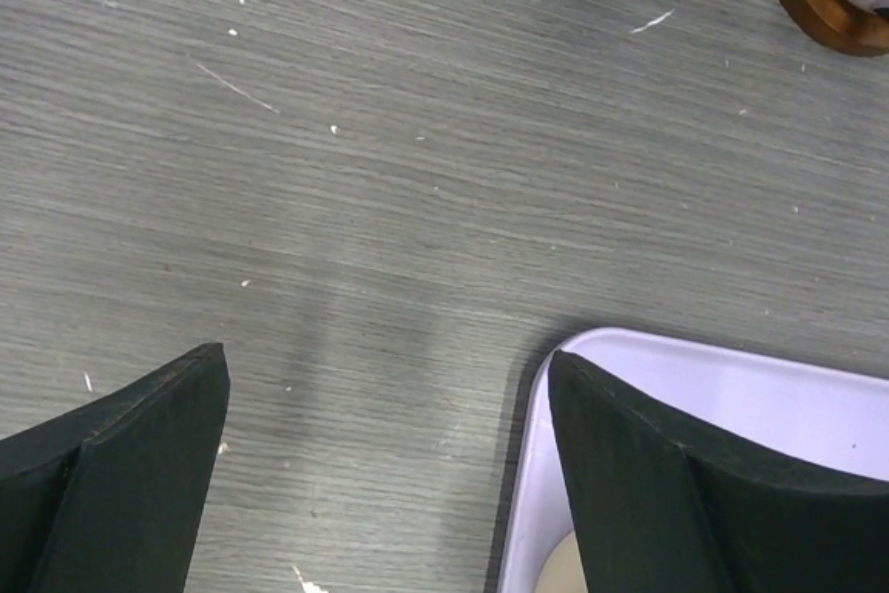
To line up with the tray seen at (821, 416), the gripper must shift right.
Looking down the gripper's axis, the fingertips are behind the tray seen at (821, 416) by 5 centimetres.
